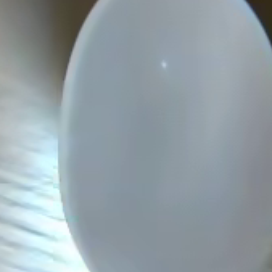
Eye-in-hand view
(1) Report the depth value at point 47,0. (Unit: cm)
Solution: 10.3 cm
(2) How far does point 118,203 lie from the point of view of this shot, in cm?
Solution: 7.3 cm
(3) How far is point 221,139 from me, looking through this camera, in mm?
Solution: 69 mm
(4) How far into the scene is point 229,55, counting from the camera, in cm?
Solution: 6.7 cm
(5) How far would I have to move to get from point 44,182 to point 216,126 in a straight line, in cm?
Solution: 5.9 cm
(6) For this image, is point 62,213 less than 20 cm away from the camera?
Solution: yes
